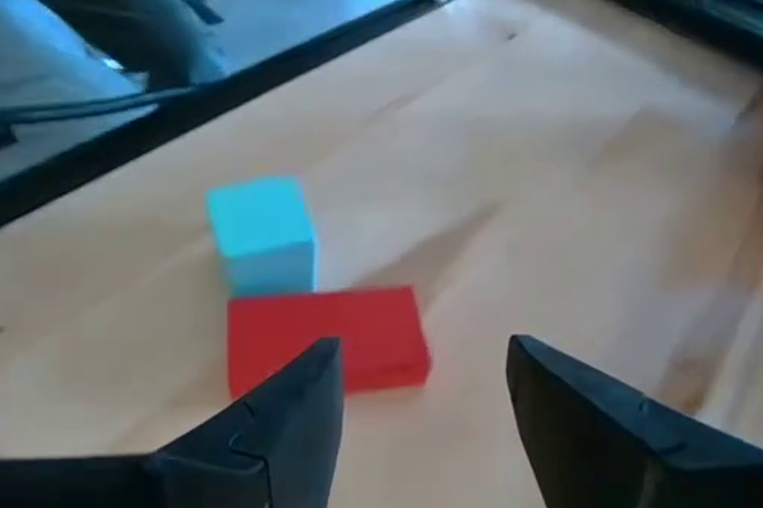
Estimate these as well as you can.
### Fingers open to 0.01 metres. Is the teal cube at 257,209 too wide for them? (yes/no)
yes

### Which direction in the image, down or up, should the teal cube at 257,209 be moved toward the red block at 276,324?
down

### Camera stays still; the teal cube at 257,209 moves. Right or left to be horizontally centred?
right

